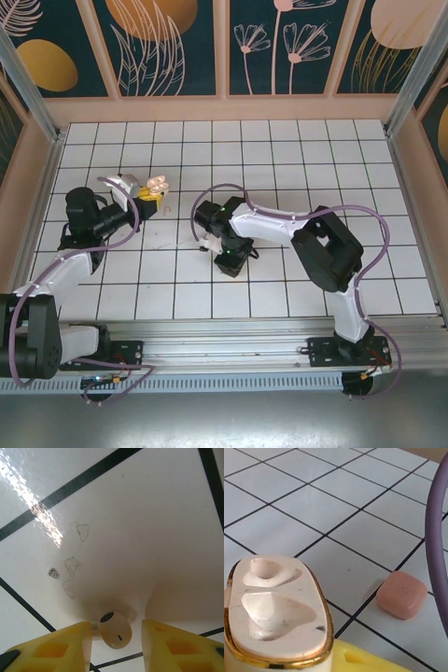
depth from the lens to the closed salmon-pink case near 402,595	41 centimeters.
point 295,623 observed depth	8 centimeters.
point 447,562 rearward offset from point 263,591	43 centimeters.
